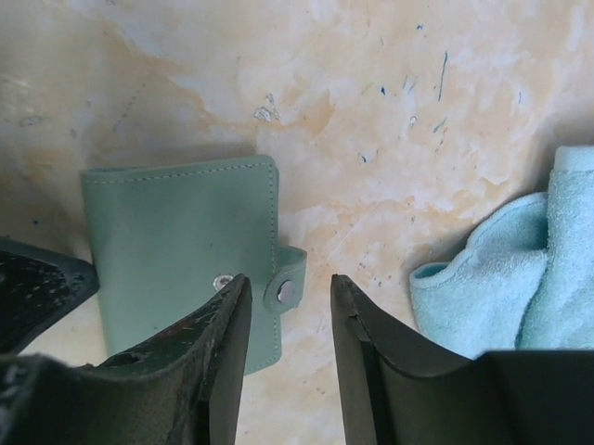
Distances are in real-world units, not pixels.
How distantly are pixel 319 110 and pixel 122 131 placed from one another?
85mm

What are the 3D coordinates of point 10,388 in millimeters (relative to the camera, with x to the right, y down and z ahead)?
(-23, 13, 32)

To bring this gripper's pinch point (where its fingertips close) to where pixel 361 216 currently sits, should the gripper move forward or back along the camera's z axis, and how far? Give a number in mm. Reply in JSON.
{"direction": "forward", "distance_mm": 68}

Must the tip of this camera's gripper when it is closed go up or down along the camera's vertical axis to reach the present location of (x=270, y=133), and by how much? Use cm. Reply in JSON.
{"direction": "up", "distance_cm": 6.1}

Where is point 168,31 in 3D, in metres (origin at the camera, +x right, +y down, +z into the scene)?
(-0.048, -0.071, 0.149)

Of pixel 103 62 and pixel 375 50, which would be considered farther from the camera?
pixel 375 50

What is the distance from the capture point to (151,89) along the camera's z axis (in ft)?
0.502

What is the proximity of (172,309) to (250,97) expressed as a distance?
0.094m

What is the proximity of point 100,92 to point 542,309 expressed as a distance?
0.296 metres

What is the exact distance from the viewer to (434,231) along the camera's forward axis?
245mm

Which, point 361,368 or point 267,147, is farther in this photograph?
point 267,147

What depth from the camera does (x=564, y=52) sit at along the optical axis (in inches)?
9.74

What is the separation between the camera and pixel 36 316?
13.0 cm

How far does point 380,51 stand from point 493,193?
128mm

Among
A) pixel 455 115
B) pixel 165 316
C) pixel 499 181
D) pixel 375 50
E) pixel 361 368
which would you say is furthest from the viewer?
pixel 499 181

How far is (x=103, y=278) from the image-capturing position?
15.2cm

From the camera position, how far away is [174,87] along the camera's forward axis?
15.6 centimetres

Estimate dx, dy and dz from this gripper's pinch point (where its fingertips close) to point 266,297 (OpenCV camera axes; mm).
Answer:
(-12, 13, 35)

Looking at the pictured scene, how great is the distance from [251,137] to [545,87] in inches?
7.78

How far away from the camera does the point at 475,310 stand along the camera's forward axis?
0.252 m

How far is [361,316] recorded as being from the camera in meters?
0.099

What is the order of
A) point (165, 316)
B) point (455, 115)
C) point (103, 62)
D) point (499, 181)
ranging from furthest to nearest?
point (499, 181) > point (455, 115) > point (165, 316) > point (103, 62)

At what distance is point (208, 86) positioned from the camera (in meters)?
0.162

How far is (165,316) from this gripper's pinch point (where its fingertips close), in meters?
0.058

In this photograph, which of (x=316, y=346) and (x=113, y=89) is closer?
(x=113, y=89)

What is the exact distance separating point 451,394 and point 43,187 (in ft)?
0.507

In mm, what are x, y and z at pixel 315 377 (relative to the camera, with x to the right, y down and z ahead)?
(11, 93, 239)
